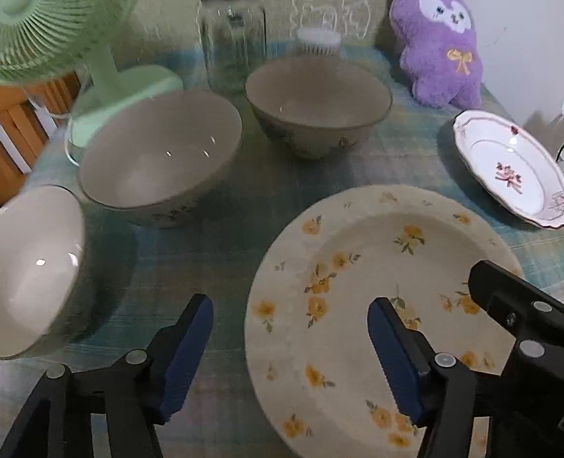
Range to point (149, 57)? Approx. 38.9 cm
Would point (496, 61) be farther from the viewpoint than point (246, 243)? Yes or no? Yes
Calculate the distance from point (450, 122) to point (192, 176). Approx. 31.8 cm
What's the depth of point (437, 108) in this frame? Approx. 33.2 cm
